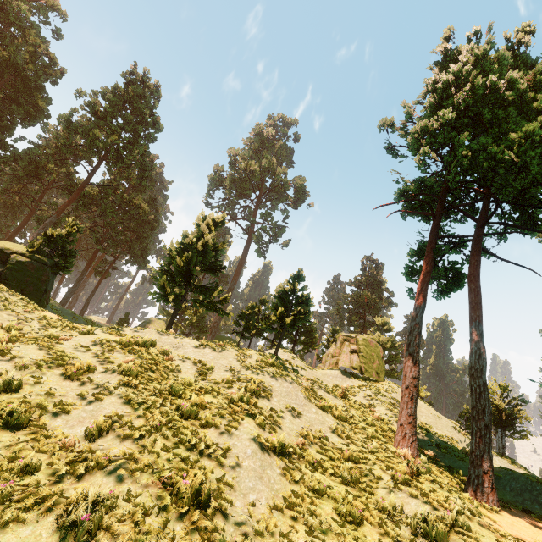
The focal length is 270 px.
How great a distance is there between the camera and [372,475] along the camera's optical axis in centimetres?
832

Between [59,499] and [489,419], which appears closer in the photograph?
[59,499]

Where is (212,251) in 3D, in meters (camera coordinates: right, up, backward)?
(-4.48, 1.54, -20.92)

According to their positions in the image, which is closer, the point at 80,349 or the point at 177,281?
the point at 80,349

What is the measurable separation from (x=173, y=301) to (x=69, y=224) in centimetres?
998

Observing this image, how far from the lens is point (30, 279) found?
16.9m

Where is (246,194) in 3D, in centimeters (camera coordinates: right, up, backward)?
(-531, 1630, -5762)

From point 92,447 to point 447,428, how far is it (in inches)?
830

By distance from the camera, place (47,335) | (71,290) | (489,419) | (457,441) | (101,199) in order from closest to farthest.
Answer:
(489,419) < (47,335) < (457,441) < (101,199) < (71,290)

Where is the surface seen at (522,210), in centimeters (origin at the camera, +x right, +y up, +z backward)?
(1319, 318, -1423)

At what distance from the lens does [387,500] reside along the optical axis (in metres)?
7.23

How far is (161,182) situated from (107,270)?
33633 millimetres

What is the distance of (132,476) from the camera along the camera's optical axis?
5262 mm

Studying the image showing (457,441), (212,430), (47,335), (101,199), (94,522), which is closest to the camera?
(94,522)

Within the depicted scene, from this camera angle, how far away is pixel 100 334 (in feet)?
40.4

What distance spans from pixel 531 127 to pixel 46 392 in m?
18.8

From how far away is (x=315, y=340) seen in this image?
34719 millimetres

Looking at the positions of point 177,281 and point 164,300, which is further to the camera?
point 177,281

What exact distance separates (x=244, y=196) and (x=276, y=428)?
175 ft

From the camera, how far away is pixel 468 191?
15.0 m

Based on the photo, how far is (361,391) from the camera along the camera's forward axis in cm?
1920

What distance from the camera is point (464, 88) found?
14.0 metres

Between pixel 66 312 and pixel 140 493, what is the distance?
3131cm
